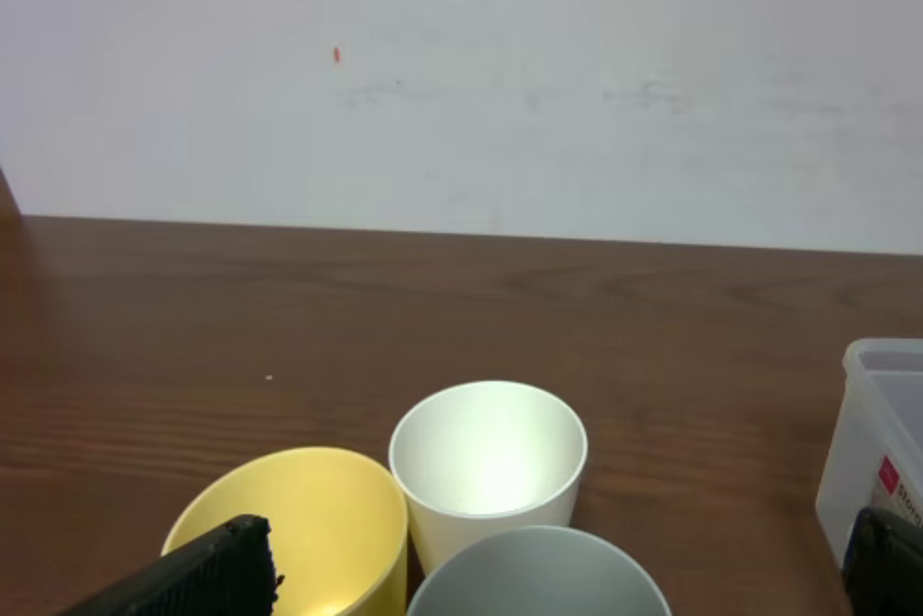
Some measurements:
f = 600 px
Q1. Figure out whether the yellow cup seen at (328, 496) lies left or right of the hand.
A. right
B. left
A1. B. left

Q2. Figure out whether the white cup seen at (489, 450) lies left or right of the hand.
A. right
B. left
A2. B. left

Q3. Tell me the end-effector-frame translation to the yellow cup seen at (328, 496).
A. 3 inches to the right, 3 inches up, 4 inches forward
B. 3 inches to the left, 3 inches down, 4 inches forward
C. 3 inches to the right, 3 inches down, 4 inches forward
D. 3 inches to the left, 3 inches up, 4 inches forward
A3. B. 3 inches to the left, 3 inches down, 4 inches forward

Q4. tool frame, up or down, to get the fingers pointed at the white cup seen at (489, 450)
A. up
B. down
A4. B. down

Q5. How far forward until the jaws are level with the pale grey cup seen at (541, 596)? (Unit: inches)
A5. 3 inches.

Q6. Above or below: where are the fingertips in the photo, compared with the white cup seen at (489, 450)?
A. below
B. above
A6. A. below

